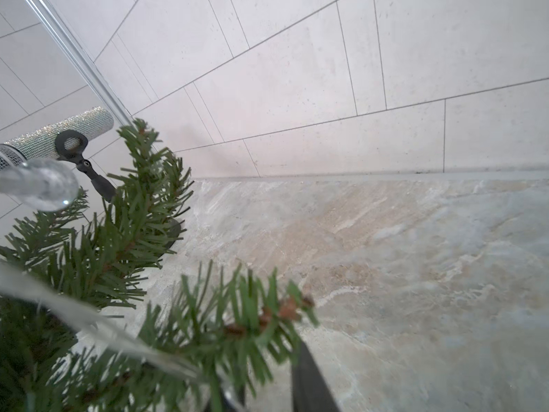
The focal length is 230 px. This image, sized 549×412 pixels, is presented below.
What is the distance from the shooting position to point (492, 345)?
15.4 centimetres

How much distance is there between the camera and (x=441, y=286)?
0.193 meters

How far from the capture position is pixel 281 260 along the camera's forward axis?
0.293 meters

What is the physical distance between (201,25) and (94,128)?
0.785 ft

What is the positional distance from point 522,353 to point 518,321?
0.81 inches

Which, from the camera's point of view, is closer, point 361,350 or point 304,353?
point 304,353

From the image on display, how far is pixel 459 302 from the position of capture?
0.180 metres

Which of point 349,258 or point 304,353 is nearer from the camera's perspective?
point 304,353

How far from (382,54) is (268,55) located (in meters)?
0.153

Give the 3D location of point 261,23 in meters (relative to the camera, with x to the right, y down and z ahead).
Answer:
(-0.017, -0.222, 0.317)

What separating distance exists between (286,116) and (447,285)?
0.306 meters

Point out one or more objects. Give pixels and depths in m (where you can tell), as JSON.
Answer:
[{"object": "glittery microphone", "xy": [35, 142], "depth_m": 0.311}, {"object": "string lights", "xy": [49, 189]}]

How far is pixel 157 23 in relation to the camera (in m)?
0.405

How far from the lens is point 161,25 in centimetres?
40.6

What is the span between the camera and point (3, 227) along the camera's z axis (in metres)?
0.523

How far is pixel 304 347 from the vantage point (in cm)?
8.7

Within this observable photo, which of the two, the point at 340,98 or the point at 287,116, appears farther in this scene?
the point at 287,116

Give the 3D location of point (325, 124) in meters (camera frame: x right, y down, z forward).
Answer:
(0.076, -0.114, 0.362)
